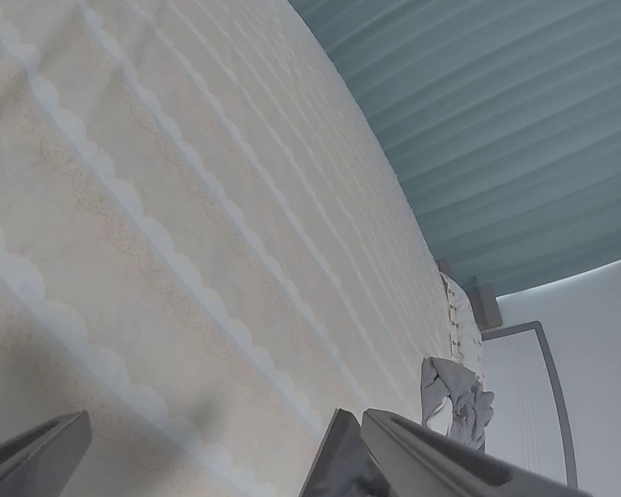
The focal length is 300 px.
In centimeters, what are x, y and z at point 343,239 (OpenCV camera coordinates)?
(4.6, -1.2, 41.9)

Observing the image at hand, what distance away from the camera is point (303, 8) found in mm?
1228

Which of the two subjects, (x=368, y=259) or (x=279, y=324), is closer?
(x=279, y=324)

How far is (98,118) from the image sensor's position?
5.70 inches

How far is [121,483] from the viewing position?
0.298ft

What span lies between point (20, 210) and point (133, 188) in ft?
0.23

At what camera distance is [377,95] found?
1.38 metres

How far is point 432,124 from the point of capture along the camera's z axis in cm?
139.6

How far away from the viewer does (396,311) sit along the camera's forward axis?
0.55 metres

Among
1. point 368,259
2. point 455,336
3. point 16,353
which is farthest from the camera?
point 455,336

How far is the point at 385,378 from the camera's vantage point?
1.342ft

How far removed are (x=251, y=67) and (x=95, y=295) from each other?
37.7 centimetres

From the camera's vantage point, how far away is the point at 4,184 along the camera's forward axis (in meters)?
0.09

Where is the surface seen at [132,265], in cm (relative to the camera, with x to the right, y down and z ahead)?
(-9.4, 0.8, 13.8)

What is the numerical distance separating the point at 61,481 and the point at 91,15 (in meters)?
0.30

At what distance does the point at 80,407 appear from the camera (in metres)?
0.09

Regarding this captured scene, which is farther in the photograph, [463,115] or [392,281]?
[463,115]

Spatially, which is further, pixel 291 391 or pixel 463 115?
pixel 463 115

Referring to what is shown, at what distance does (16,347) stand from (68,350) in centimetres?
2.3

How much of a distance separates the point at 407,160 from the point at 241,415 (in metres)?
1.55

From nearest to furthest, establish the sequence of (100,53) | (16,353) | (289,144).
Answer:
(16,353)
(100,53)
(289,144)

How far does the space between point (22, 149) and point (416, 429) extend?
0.658 ft

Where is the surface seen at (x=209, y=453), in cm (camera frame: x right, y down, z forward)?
(-5.1, 11.7, 13.8)
